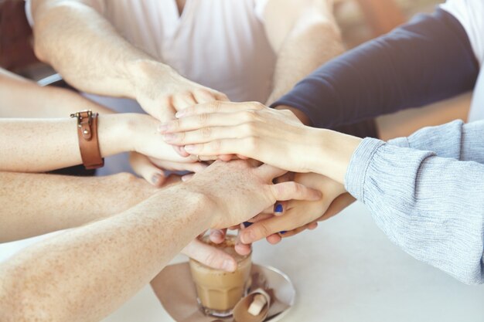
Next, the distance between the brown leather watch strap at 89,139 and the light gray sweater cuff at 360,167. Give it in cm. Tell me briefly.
34.8cm
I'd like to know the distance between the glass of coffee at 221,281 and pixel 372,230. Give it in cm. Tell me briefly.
About 20.0cm.
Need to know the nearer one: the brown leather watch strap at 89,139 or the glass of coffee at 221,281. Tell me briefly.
The nearer one is the glass of coffee.
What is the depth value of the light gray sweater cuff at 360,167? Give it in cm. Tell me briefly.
It's roughly 103.3cm from the lens.
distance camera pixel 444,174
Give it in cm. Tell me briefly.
97.8cm, roughly.
